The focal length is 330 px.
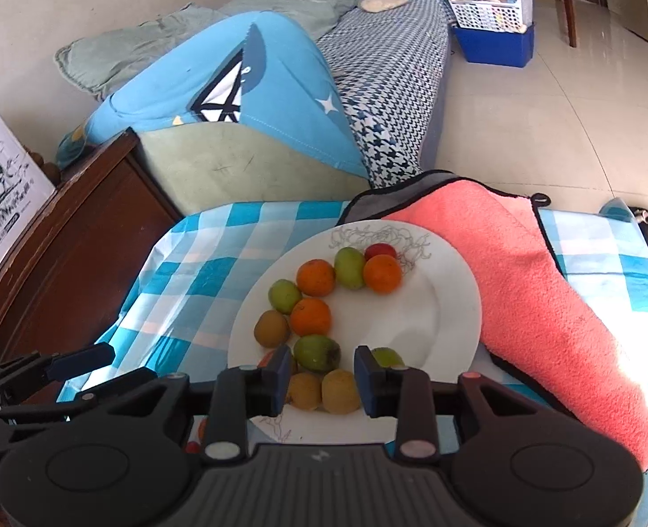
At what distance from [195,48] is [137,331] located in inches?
13.50

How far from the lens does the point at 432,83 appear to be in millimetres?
805

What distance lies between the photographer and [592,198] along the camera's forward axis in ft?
1.982

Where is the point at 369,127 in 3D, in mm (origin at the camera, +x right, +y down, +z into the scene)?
(59, -177, 404)

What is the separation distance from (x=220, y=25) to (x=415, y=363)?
36.1 cm

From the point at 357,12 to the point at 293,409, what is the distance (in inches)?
63.10

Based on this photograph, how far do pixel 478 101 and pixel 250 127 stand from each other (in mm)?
1078

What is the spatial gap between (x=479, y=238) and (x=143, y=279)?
0.441 m

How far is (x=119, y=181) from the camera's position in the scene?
0.405 m

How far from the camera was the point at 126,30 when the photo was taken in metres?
0.591

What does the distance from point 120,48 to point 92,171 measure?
18.55 inches

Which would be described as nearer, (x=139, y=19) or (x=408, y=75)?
(x=408, y=75)

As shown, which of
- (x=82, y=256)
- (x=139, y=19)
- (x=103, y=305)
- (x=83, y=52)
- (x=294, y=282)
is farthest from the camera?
(x=139, y=19)

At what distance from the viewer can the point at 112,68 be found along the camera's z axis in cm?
52.5

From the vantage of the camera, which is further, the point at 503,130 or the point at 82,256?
the point at 503,130

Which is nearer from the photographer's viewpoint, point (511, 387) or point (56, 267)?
point (511, 387)

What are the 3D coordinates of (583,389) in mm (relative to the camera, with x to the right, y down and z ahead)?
(151, 71, 138)

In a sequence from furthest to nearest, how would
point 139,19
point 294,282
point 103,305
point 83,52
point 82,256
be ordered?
point 139,19 → point 83,52 → point 103,305 → point 82,256 → point 294,282

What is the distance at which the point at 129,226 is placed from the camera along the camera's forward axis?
0.427m

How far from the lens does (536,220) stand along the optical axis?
0.826ft

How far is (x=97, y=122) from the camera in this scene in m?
0.409

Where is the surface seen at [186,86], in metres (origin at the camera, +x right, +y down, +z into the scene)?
(-0.155, -0.203, 0.316)

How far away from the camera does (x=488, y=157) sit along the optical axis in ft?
2.728
